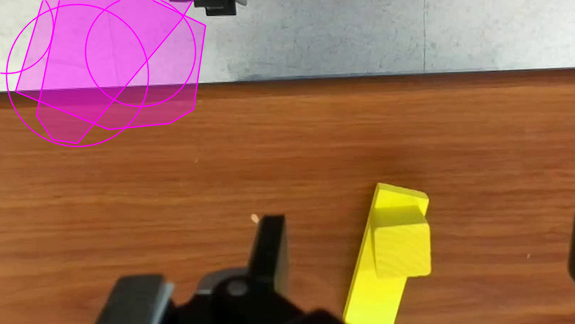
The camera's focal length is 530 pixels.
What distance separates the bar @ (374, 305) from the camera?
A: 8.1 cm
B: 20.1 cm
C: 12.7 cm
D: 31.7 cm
D
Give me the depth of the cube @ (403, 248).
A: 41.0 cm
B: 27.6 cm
B
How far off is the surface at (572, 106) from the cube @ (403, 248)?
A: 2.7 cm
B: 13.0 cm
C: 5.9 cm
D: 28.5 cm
B
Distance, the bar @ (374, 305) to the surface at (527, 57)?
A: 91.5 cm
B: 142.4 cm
A
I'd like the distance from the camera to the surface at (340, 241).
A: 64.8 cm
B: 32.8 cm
B
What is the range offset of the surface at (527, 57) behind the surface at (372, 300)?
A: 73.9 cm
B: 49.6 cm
A
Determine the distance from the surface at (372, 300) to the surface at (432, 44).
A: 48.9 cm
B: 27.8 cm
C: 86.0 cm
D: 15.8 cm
C
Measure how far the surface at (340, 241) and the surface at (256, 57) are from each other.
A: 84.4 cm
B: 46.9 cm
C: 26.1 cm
A
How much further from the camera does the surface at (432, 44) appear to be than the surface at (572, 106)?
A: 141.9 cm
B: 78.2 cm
B
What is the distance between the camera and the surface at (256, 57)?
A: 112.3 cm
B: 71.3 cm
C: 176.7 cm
A
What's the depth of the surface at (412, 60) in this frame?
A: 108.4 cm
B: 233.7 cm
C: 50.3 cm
A
